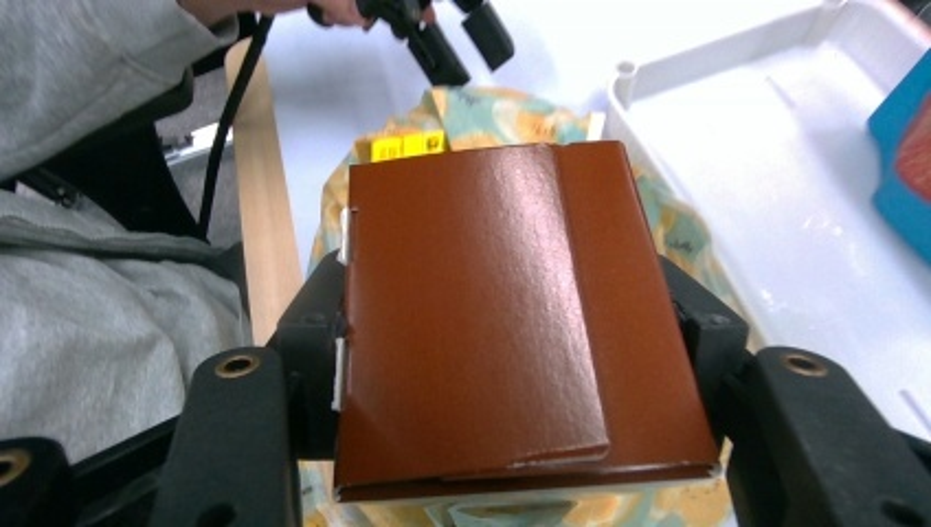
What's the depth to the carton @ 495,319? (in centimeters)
8.0 centimeters
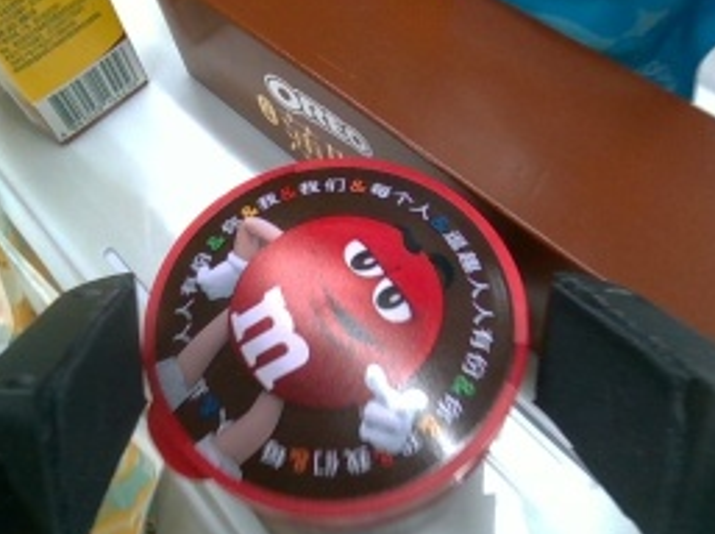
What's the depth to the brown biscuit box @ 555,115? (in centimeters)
13.4 centimeters
